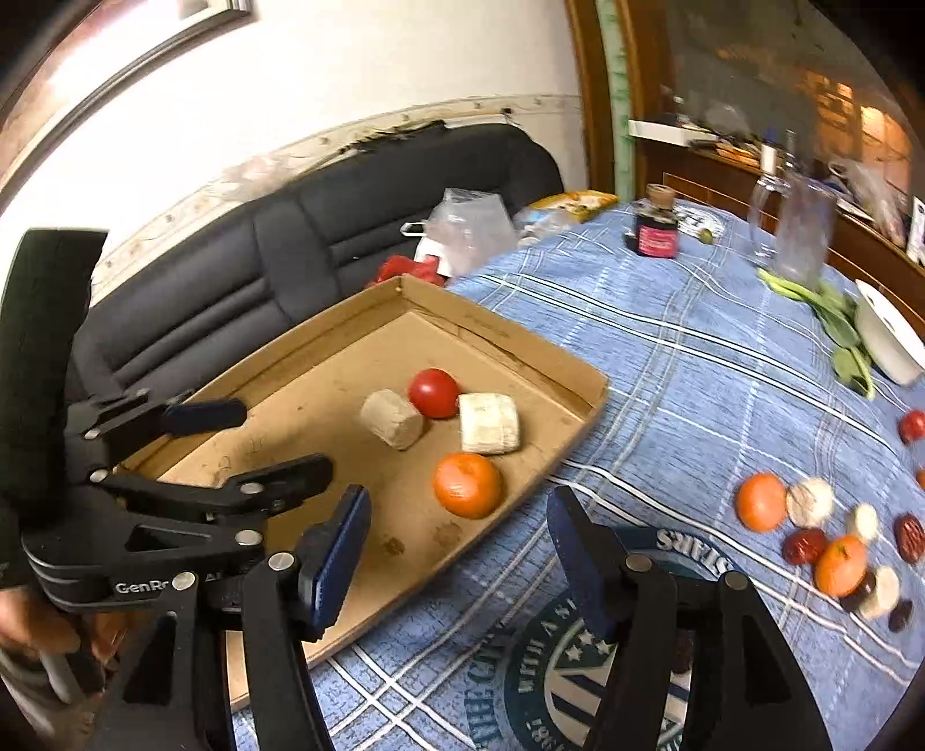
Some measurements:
Prompt: Am I right that the orange at column 467, row 480 is wider than 1.9 centimetres?
Response: Yes

Prompt: Does the cardboard tray or the orange at column 467, row 480 sit farther from the camera?
Response: The cardboard tray

